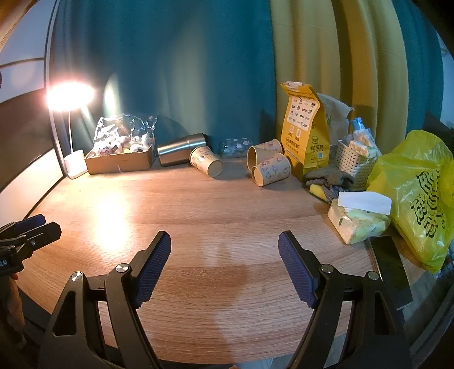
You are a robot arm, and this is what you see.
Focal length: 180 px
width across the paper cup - 2.3 inches
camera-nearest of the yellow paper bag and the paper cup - the yellow paper bag
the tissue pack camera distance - 9.3 inches
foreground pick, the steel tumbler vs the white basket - the white basket
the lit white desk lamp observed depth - 18.7 inches
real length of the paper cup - 4.1 inches
